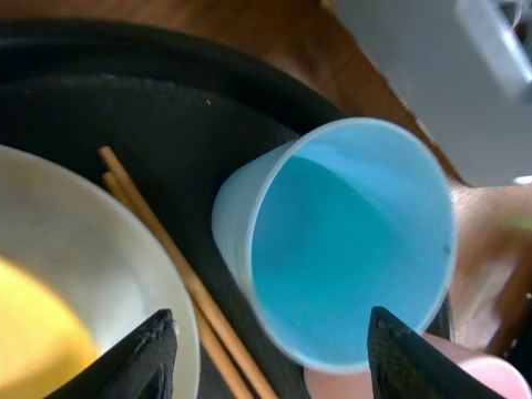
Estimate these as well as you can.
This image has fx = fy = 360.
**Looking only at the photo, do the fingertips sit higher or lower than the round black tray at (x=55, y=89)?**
Lower.

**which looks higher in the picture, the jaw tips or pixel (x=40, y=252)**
Pixel (x=40, y=252).

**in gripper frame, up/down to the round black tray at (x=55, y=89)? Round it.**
Up by 0.05 metres.

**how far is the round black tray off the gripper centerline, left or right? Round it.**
Left by 0.09 metres.

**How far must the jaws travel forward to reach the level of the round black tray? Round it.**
Roughly 0.08 metres.

